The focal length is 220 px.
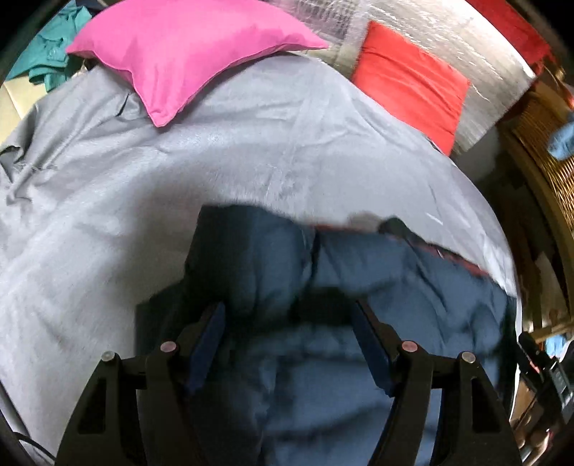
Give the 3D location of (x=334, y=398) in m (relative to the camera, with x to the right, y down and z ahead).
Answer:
(0.025, 0.081, 0.094)

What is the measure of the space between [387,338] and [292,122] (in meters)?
0.305

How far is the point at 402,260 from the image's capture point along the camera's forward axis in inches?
5.39

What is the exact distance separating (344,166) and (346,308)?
0.216 metres

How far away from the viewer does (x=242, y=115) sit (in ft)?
0.890

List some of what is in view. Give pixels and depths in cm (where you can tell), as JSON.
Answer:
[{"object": "dark blue garment", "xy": [359, 287], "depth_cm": 12.6}, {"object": "red pillow", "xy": [409, 82], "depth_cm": 42.2}, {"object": "pink pillow", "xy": [187, 54]}, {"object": "teal garment", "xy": [43, 50]}, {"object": "silvery foil sheet", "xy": [466, 54]}, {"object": "grey bedsheet", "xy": [108, 215], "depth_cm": 15.5}]

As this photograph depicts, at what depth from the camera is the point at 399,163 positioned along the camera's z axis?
32.8cm

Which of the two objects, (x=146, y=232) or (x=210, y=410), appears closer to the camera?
(x=210, y=410)

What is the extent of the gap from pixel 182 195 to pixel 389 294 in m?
0.191

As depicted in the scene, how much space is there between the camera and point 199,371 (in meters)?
0.068

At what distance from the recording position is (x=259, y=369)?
0.097m

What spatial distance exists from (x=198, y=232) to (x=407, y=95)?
0.639 m

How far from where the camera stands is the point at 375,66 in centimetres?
41.8

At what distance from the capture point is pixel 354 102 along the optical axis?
0.350 meters

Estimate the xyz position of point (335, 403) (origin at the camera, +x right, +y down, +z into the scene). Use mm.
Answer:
(25, 84, 92)

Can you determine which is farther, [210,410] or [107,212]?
[107,212]

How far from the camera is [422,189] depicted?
1.037ft

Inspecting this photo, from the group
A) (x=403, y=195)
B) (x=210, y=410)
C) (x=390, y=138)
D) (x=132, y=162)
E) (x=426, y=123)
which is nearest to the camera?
(x=210, y=410)
